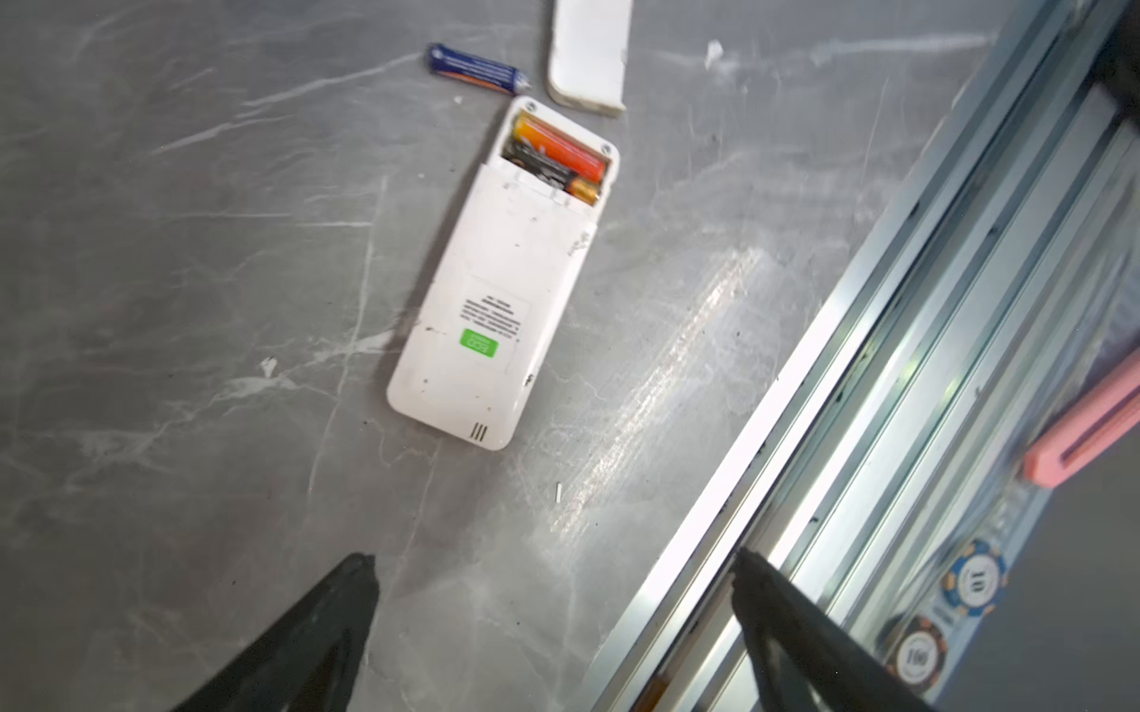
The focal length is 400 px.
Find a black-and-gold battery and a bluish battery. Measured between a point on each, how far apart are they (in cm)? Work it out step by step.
Black-and-gold battery: pixel (550, 175), depth ≈ 17.5 cm
Bluish battery: pixel (478, 69), depth ≈ 17.6 cm
Offset across the image ≈ 5.5 cm
Depth offset = 17.6 - 17.5 = 0.1 cm
Distance = sqrt(offset across the image^2 + depth offset^2) = sqrt(5.5^2 + 0.1^2) = 5.5 cm
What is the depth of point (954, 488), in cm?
22.7
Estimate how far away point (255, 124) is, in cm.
16.8
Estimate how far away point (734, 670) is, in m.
0.212
